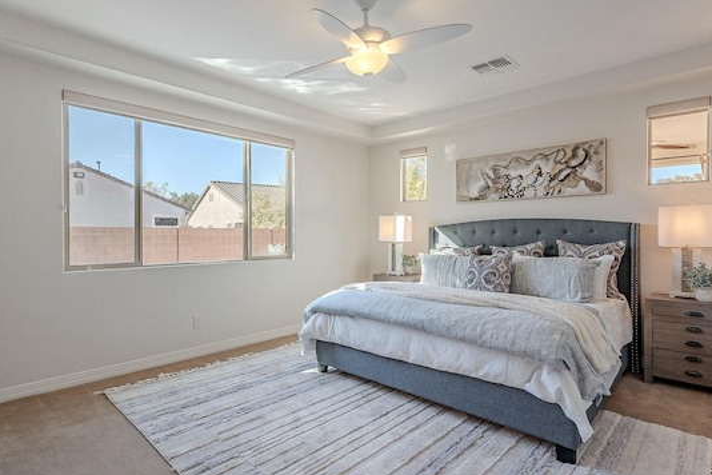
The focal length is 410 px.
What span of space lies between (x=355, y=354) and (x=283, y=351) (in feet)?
3.85

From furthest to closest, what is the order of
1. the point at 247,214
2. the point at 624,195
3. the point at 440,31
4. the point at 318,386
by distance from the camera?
the point at 247,214 → the point at 624,195 → the point at 318,386 → the point at 440,31

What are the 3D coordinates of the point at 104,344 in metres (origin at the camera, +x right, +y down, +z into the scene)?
(-2.11, 0.90, 3.37)

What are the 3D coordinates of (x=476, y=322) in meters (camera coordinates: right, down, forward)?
(0.74, 0.52, 2.56)

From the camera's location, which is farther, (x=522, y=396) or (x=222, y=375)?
(x=222, y=375)

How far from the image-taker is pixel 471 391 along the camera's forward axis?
2598 millimetres

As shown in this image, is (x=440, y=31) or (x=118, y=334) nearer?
(x=440, y=31)

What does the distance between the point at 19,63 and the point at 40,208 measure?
108 centimetres

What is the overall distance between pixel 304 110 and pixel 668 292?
391 cm

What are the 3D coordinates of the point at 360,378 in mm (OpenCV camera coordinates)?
(33, 1157, 3402)

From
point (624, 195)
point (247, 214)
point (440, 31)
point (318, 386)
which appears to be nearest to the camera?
point (440, 31)

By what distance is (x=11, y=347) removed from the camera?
2.89 metres

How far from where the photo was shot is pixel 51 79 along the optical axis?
3.04m

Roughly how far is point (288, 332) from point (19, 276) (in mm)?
2697

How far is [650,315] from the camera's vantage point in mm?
3401

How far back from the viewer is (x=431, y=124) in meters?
4.89

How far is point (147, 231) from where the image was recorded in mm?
3713

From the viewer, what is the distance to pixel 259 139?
14.9 ft

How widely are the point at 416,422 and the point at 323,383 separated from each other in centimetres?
90

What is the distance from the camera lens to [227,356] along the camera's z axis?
3.97m

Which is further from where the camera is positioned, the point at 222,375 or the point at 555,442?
the point at 222,375

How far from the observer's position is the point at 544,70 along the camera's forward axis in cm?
366

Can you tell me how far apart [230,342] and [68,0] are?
3183 mm
